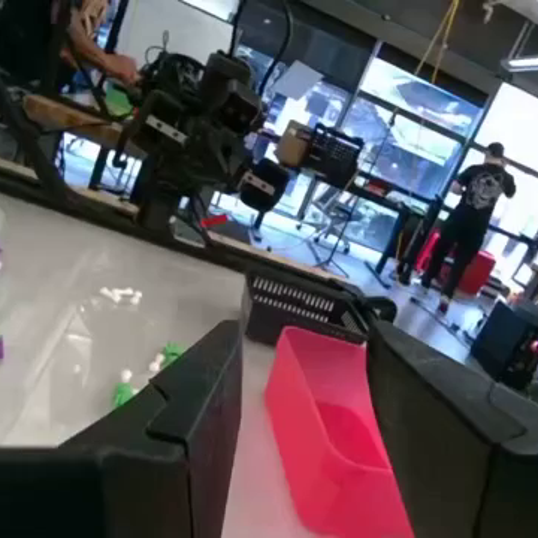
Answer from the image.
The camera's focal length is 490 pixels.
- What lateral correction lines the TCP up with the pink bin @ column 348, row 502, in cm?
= right by 3.9
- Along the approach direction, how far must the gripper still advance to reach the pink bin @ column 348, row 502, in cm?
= 14.2
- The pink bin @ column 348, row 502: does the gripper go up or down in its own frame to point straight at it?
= down
